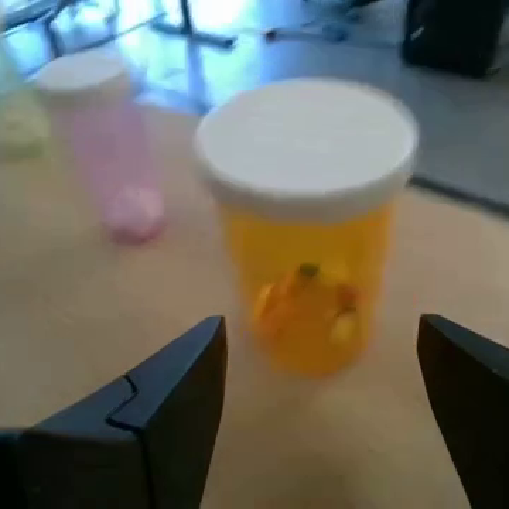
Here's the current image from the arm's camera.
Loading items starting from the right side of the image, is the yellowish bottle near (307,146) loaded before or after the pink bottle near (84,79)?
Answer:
Before.
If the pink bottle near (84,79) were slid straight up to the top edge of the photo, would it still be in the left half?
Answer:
Yes.
